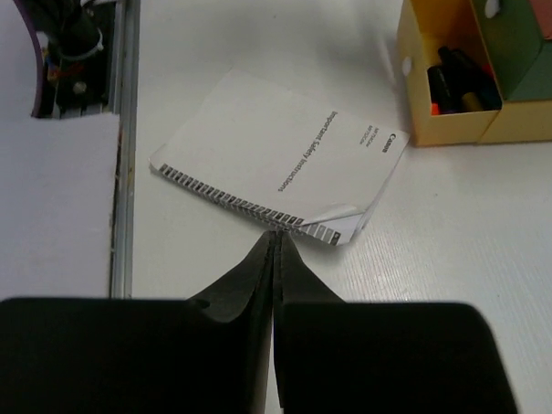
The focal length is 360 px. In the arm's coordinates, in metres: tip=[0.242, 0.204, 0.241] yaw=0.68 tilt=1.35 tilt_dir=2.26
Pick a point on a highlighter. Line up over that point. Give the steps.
Highlighter: pixel (441, 91)
Going straight down, the gripper lands at: (298, 320)
Gap right in the picture: about 0.173 m
Gap up in the picture: about 0.257 m
Picture right, in the arm's axes = (cos(yaw), sin(yaw)) = (cos(0.68), sin(0.68)) = (0.778, 0.629)
Picture up, in the arm's axes = (-sin(yaw), cos(yaw)) = (-0.629, 0.778)
Move = gap right * picture right + gap up * picture up = 0.173 * (0.778, 0.629) + 0.257 * (-0.629, 0.778) = (-0.027, 0.309) m
New position = tip + move = (0.242, 0.204) + (-0.027, 0.309) = (0.215, 0.513) m
Distance to move = sqrt((-0.027)^2 + 0.309^2) = 0.310 m
Lined up before the move (within 0.02 m)? 0.310 >= 0.02, so no
